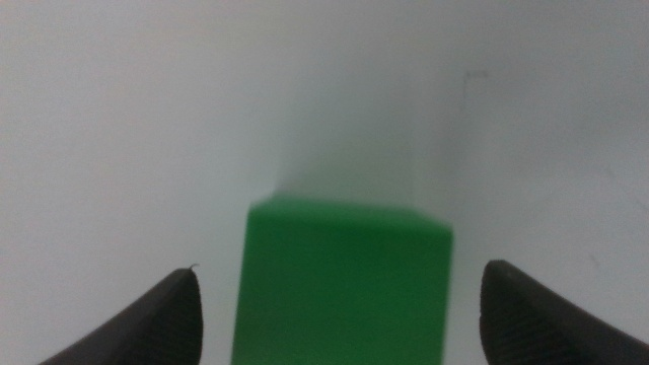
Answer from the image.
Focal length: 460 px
camera depth of the spot at pixel (278,339) = 0.167 meters.
camera depth of the spot at pixel (236,344) = 0.169 meters.
camera depth of the spot at pixel (170,213) = 0.171 meters.
camera depth of the spot at pixel (470,234) = 0.174 meters.
